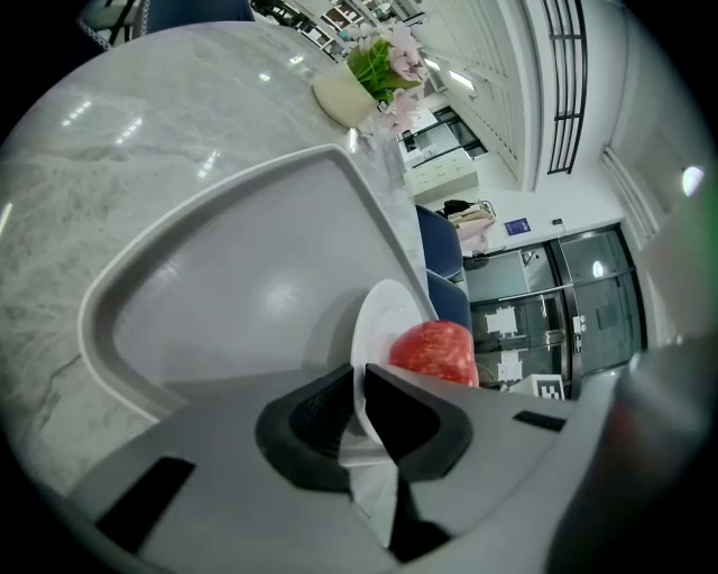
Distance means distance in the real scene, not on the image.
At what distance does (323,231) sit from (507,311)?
3.86 meters

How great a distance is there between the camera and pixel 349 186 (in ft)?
0.63

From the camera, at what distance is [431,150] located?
3613 mm

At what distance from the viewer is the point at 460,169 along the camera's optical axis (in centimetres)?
292.5

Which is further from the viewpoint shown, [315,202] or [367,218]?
[367,218]

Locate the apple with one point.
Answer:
(436, 350)

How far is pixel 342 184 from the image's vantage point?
0.18m

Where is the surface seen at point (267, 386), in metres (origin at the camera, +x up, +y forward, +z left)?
(-0.062, 0.089, 0.055)

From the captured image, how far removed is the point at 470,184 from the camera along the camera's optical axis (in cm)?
303.9

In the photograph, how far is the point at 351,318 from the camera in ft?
0.53

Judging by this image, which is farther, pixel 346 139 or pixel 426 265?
pixel 426 265

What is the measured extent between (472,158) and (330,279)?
527.0 cm

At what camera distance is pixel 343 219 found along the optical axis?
0.582ft

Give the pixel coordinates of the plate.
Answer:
[376,326]

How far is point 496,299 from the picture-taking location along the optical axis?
278.6cm

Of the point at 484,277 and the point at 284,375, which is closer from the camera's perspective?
the point at 284,375

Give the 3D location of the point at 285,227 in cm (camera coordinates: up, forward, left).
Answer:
(4.4, 11.9, 5.4)

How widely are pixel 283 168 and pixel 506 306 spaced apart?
3.91m

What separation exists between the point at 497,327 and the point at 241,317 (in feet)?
12.72
